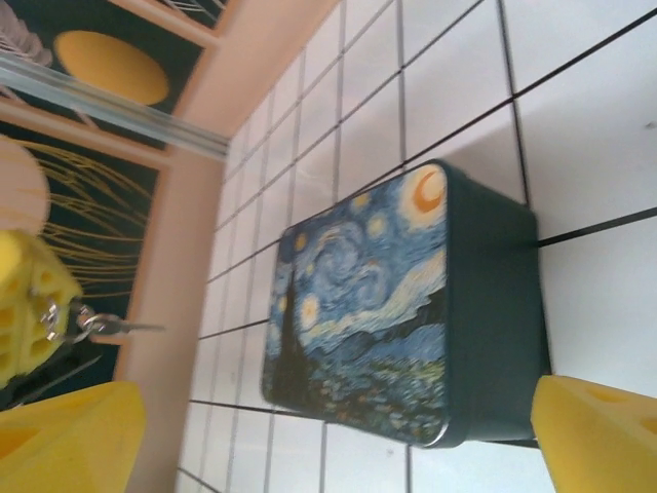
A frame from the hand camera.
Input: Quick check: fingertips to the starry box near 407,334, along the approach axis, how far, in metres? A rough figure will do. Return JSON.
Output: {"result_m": 0.08}
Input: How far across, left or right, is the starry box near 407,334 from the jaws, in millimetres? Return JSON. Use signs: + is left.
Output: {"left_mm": -33}
